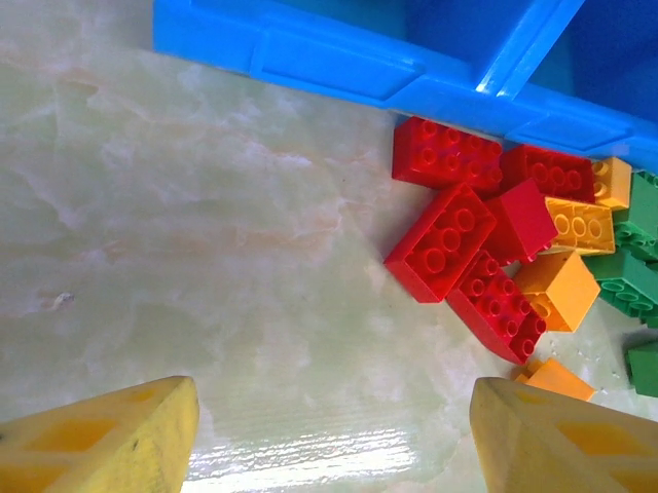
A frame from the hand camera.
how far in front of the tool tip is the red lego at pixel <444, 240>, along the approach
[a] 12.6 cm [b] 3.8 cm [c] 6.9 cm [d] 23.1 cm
[a]
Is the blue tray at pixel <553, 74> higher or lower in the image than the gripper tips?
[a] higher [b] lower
[a]
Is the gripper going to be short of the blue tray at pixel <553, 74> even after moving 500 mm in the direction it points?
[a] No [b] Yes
[a]
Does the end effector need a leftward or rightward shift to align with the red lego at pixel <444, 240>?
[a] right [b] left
[a]
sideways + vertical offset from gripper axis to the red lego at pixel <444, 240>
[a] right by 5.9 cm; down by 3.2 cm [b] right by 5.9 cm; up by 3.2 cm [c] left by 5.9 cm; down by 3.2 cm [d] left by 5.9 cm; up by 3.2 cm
[a]
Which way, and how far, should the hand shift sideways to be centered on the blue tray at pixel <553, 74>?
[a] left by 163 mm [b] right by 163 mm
[b]
